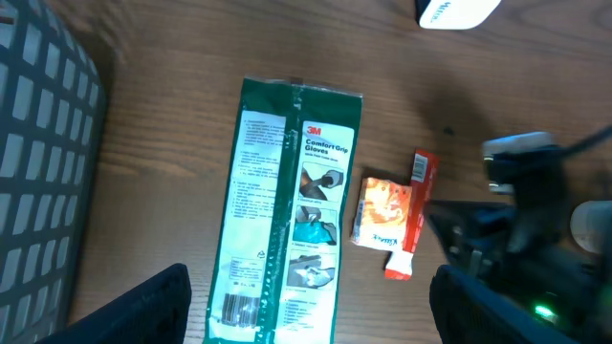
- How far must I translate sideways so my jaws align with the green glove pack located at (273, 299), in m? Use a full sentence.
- In the left-right direction, the green glove pack located at (273, 299) is displaced from the claw by 0.036 meters left.
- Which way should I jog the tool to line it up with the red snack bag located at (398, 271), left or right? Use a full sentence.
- To bring the tool in line with the red snack bag located at (398, 271), nudge it right.
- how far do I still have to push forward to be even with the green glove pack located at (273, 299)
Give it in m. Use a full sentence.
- Projected onto the approach axis, the distance from the fingertips to the green glove pack located at (273, 299) comes to 0.161 meters.
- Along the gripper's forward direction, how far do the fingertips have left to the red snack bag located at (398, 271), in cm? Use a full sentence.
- Looking down the gripper's axis, the fingertips are behind the red snack bag located at (398, 271) by 19.8 centimeters.
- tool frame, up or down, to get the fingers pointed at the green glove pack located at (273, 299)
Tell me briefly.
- Move the gripper down.
